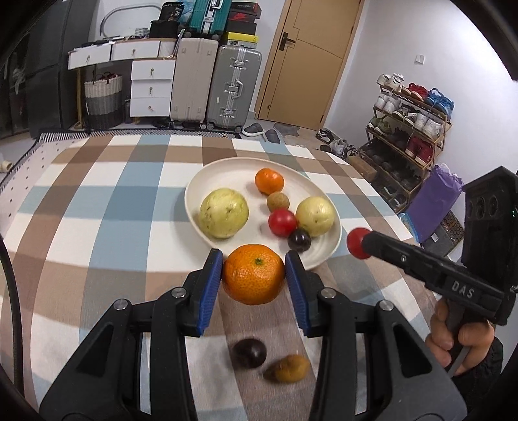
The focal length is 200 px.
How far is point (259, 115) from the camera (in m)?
2.739
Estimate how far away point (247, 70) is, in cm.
149.7
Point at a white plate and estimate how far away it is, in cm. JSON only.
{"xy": [201, 181], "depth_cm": 28.3}
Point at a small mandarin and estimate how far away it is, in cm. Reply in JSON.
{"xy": [269, 181], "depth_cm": 30.2}
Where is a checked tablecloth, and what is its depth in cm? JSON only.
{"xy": [97, 210], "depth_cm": 21.5}
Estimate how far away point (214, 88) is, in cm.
156.5
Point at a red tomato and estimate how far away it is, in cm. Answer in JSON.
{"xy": [282, 222], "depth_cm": 24.6}
